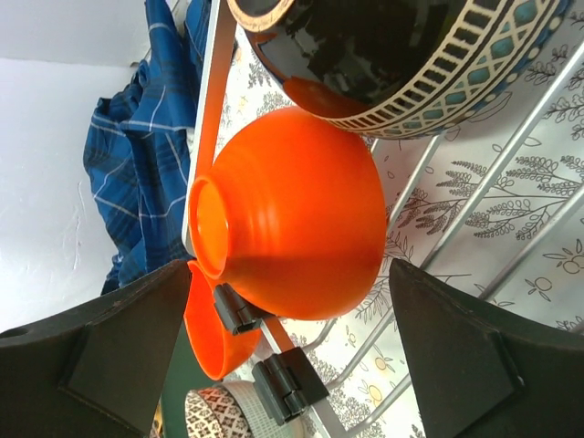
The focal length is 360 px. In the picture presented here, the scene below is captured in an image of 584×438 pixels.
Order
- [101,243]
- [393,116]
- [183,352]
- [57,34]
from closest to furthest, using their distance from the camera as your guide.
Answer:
[393,116]
[183,352]
[57,34]
[101,243]

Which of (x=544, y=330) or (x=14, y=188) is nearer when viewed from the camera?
(x=544, y=330)

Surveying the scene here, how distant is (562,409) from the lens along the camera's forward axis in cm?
5.8

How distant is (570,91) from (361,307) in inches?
6.27

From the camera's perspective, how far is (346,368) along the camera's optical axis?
243 millimetres

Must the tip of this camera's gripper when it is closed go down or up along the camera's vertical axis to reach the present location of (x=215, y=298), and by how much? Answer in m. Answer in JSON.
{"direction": "down", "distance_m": 0.025}

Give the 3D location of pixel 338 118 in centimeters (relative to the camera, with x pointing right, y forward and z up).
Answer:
(1.5, 11.9, 3.5)

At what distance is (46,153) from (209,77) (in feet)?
1.987

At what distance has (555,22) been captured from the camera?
3.49 inches

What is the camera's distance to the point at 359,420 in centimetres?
25.4

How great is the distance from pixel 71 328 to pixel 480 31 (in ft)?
0.381

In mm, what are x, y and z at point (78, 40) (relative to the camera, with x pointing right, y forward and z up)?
(-330, 547, 282)

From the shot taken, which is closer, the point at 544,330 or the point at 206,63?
the point at 544,330

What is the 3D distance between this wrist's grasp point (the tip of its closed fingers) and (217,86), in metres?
0.089

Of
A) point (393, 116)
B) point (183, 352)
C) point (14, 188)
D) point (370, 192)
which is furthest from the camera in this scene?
point (14, 188)

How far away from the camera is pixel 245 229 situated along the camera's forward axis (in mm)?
144

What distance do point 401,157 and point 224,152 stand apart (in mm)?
94

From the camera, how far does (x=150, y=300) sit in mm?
109

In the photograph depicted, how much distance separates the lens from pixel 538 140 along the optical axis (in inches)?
5.46

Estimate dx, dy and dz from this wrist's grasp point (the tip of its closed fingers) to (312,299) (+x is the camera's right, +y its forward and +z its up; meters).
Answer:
(0.010, 0.005, -0.014)

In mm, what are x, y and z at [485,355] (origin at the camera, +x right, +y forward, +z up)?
(42, 76, -28)

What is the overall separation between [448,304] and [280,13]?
0.089 meters

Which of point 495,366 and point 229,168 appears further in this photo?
point 229,168

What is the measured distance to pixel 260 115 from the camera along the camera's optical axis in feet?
1.012

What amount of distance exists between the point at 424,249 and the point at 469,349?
11.1 centimetres

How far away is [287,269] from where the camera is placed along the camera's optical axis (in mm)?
145

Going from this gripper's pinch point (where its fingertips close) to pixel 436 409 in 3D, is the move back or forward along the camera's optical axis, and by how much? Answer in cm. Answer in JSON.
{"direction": "back", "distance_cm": 4.7}
